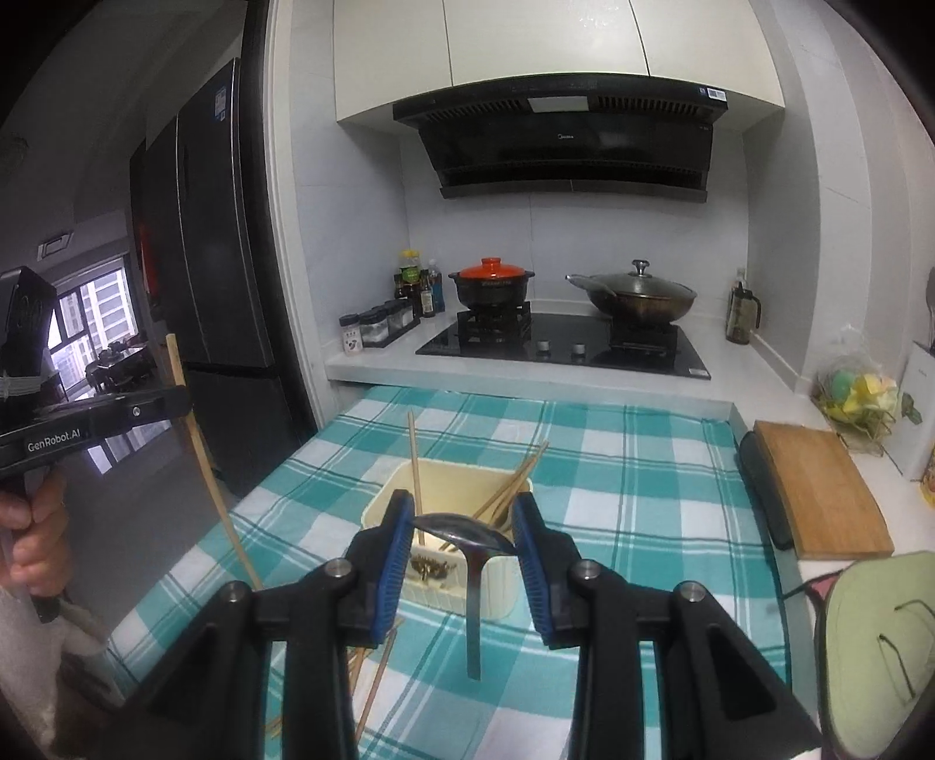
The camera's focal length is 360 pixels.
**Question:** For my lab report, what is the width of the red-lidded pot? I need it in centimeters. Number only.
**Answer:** 20.8

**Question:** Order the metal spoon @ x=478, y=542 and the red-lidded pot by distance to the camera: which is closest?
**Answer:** metal spoon

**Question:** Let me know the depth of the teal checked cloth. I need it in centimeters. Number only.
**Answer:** 49.6

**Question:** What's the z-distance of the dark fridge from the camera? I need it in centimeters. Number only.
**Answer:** 93.3

